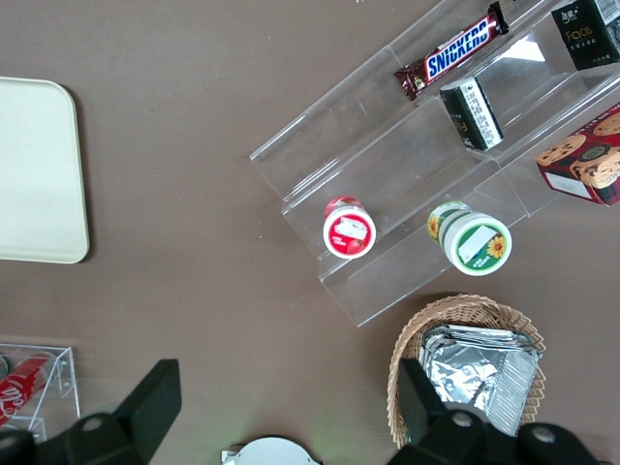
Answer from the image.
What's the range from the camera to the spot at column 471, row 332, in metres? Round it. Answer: 0.53 m
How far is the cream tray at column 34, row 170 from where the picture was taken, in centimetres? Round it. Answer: 54 cm
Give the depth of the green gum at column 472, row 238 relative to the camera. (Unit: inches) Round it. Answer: 13 in
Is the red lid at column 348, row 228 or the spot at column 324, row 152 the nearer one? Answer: the red lid at column 348, row 228
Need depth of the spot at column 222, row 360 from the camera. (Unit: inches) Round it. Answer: 25 in
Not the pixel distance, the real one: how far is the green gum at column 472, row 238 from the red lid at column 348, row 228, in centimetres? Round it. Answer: 12 cm
